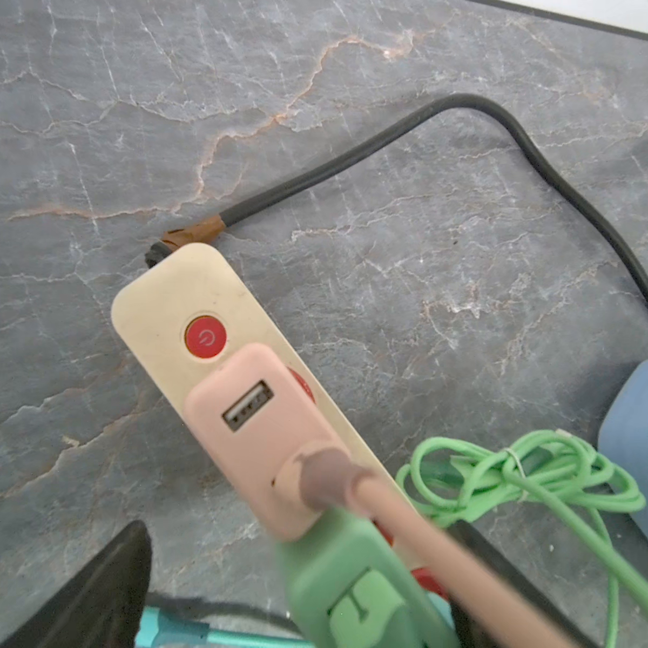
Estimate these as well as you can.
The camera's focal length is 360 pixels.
Quick one: tapping the beige power strip near 170,292 to move it nearer the green adapter near 344,595. left or right side, as seen in the image?
A: right B: left
B: left
To put the beige power strip near 170,292 on the opposite side of the green adapter near 344,595 in the camera's view, should it be moved right or left?
A: left B: right
B: right
Were both items moved onto the same ray from the camera without changing their distances, which would be the occluded one, the beige power strip near 170,292 or the green adapter near 344,595?
A: the beige power strip B: the green adapter
A: the beige power strip
Making a collage where they overlap and the real depth order is kept, which of the green adapter near 344,595 or the beige power strip near 170,292 goes in front?
A: the green adapter B: the beige power strip
A: the green adapter
